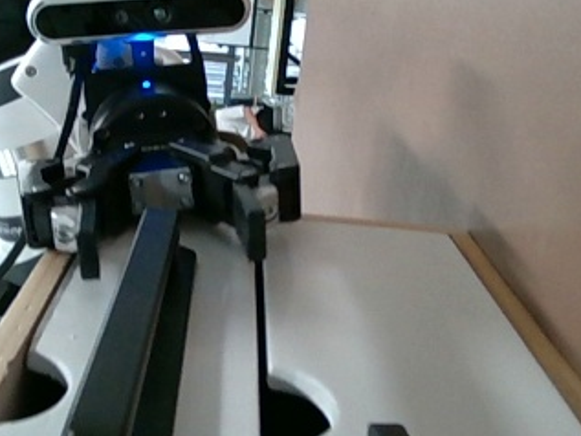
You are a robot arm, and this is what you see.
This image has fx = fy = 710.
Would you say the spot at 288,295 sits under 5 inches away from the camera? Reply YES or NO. NO
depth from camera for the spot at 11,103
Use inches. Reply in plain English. The camera is separated from the spot at 11,103 by 16.5 inches.
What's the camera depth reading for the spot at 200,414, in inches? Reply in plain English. Seen from the camera, the spot at 200,414 lies at a depth of 8.2 inches.
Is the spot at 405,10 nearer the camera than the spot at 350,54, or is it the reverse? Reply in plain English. Between the spot at 350,54 and the spot at 405,10, the nearer to the camera turns out to be the spot at 405,10.
